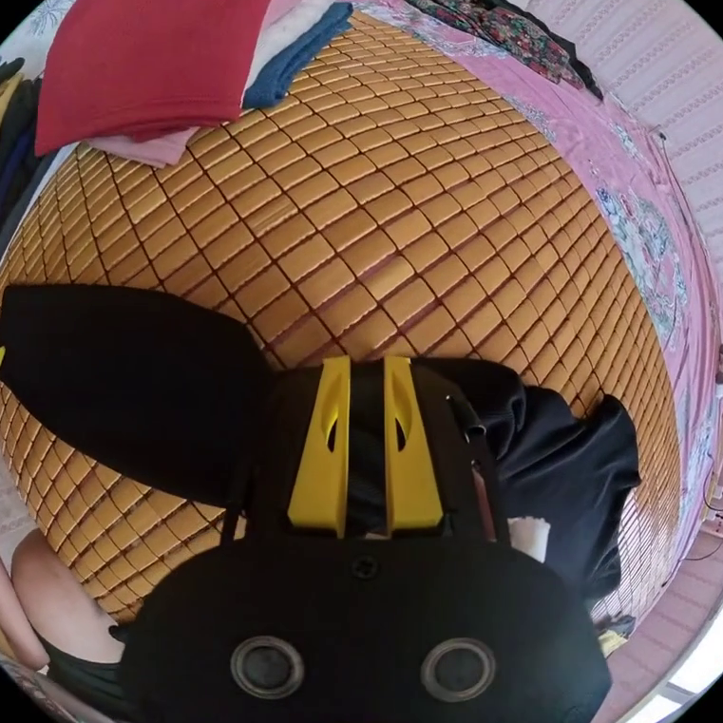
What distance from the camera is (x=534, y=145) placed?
0.291 metres

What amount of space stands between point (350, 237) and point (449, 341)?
13.5 cm

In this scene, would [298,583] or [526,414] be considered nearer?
[298,583]

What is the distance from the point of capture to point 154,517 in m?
0.193

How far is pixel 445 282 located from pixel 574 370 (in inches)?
8.31

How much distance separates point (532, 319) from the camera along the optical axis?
0.260 metres

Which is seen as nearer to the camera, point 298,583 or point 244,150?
point 298,583

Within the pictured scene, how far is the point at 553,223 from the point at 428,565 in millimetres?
417

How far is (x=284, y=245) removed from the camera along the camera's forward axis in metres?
0.223

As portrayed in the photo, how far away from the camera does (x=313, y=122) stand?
0.766ft

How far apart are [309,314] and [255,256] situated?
0.075 meters

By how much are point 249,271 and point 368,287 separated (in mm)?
108

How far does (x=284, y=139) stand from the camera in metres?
0.228

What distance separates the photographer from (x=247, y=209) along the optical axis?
0.721 feet

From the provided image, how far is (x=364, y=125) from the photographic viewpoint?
242mm

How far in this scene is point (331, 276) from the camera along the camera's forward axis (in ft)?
0.747

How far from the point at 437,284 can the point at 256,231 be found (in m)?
0.179

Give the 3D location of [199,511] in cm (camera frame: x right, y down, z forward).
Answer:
(-15.4, 14.2, 20.2)

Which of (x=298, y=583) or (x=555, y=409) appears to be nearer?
(x=298, y=583)

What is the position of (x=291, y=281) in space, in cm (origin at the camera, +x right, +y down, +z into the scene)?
(-6.2, -7.0, 22.3)

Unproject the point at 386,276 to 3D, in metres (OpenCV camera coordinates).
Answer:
(0.022, -0.077, 0.235)
